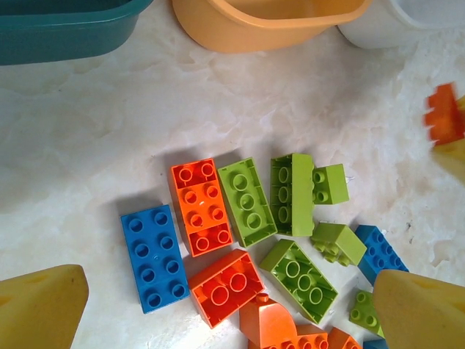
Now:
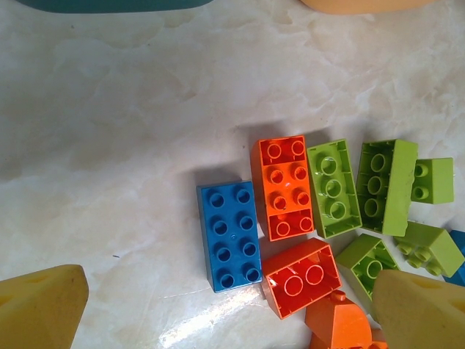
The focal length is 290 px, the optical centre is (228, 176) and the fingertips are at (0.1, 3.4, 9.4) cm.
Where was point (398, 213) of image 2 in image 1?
[304, 216]
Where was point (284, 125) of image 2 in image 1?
[198, 150]
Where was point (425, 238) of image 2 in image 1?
[332, 235]
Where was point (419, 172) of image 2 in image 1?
[318, 178]
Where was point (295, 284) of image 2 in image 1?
[221, 293]
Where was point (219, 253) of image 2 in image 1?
[144, 275]
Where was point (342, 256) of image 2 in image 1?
[265, 261]
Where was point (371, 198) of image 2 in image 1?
[282, 206]
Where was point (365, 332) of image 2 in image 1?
[290, 328]
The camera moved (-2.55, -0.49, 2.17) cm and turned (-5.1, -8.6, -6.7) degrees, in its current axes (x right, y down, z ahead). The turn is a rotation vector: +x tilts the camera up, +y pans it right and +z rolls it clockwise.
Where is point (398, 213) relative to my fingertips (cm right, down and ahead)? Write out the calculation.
Same point in image 1: (304, 216)
Lens distortion: small
Corrected for the turn = (304, 216) rotated by (5.1, 8.6, 6.7) degrees = (348, 203)
Shift in x = 348 - 398 = -50 px
Pixels from centre = 348 - 228 = 120 px
Depth = (focal length × move right - pixels from centre × move ahead) / shift = (290 × (-2.55) - 120 × 2.17) / (-50) = (-739.5 - 260.4) / (-50) = -999.9 / (-50) = 20.0 cm
Right of the camera ≈ 11.9 cm
Down from the camera ≈ 2.6 cm
From the fingertips = (right, down, depth) - fingertips = (11.9, 2.6, 20.0) - (0.1, 3.4, 9.4) = (11.8, -0.8, 10.6) cm
Between the fingers? no
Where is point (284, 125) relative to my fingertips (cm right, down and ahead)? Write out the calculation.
Same point in image 1: (198, 150)
Lens distortion: small
Corrected for the turn = (198, 150) rotated by (5.1, 8.6, 6.7) degrees = (246, 123)
Shift in x = 246 - 284 = -38 px
Pixels from centre = 246 - 228 = 18 px
Depth = (focal length × move right - pixels from centre × move ahead) / shift = (290 × (-2.55) - 18 × 2.17) / (-38) = (-739.5 - 39.06) / (-38) = -778.56 / (-38) = 20.5 cm
Right of the camera = (x - centre x) × depth / focal length = (284 - 228) × 20.5 / 290 = 4.0 cm
Down from the camera = (y - centre y) × depth / focal length = (125 - 176) × 20.5 / 290 = -3.6 cm
From the fingertips = (right, down, depth) - fingertips = (4.0, -3.6, 20.5) - (0.1, 3.4, 9.4) = (3.9, -7.0, 11.1) cm
Between the fingers? no
